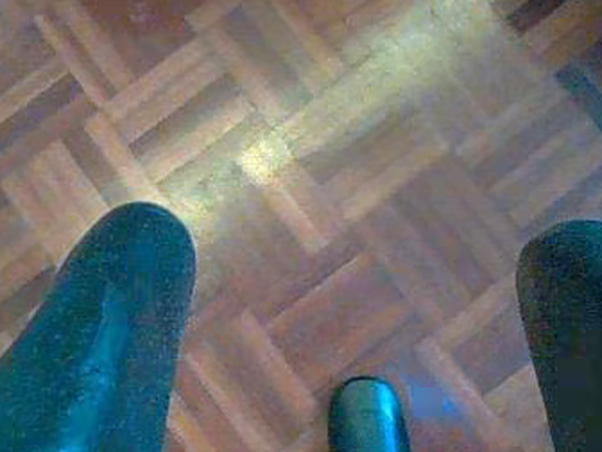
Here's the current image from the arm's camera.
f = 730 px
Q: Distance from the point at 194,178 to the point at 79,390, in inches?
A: 26.2 in.
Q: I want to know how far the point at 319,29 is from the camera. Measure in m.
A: 0.737 m.
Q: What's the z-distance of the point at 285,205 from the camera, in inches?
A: 27.9 in.
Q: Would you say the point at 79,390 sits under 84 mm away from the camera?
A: Yep.
